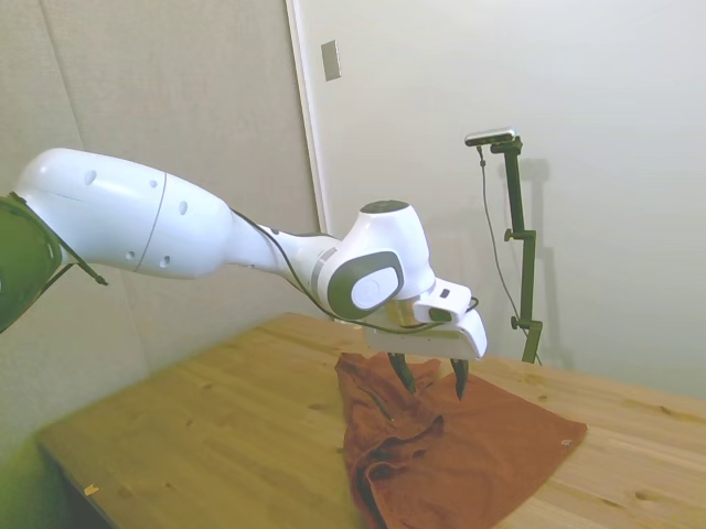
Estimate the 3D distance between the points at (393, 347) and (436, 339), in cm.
8.3
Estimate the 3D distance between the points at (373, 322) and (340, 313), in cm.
15.2
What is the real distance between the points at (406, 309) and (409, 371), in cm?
17.0
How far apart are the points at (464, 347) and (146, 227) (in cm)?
45.4
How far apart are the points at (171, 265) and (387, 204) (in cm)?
29.0
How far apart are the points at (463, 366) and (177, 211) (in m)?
0.477
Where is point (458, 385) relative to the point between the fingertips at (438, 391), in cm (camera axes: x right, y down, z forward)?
2.2, -2.4, -4.7
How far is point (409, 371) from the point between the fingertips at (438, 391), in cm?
5.9
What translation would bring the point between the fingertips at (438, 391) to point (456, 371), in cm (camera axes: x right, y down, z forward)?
1.6, -4.8, -5.9
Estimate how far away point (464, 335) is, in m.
0.626
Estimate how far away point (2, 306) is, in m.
0.325
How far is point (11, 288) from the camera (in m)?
0.327
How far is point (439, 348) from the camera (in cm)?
66.3
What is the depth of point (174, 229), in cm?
41.8
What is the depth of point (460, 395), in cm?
70.2
